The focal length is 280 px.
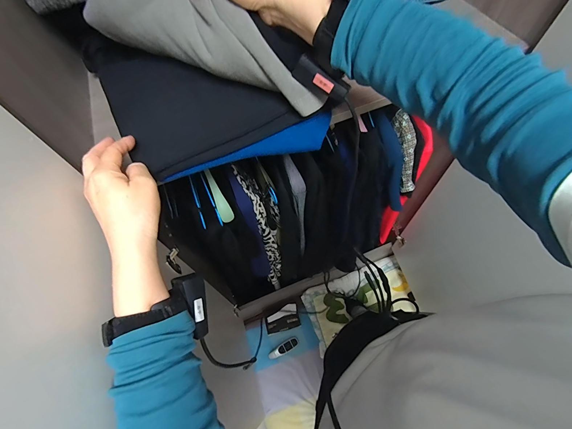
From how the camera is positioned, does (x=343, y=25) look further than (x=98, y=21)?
No

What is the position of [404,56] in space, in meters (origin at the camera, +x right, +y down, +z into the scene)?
(0.105, -0.140, 0.249)

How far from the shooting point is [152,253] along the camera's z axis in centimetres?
27.7

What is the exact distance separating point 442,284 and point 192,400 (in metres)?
0.97

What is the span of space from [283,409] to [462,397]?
114.0 cm

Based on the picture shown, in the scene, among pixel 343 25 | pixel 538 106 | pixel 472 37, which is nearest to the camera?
pixel 538 106

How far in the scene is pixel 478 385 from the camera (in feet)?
0.64

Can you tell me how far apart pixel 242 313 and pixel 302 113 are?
3.039 feet

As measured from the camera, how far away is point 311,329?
1.21 metres

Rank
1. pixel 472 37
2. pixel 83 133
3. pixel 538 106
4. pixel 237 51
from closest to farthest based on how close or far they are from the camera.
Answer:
pixel 538 106 → pixel 472 37 → pixel 237 51 → pixel 83 133

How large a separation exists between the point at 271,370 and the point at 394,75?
1.21 meters

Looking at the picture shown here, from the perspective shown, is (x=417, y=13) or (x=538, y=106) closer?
(x=538, y=106)

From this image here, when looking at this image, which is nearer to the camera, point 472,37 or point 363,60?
point 472,37

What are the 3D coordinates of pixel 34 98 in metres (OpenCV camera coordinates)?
(-0.291, -0.134, 0.325)

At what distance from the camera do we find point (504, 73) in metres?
0.22

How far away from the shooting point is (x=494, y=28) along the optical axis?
519 millimetres

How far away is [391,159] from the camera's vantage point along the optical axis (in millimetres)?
741

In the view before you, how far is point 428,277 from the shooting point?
1.03 meters

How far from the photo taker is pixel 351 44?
27.0 centimetres

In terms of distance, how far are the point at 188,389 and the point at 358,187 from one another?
64.1cm

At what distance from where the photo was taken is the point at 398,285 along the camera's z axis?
1.24 metres

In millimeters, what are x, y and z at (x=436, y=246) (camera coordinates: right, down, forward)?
(507, 108, 950)
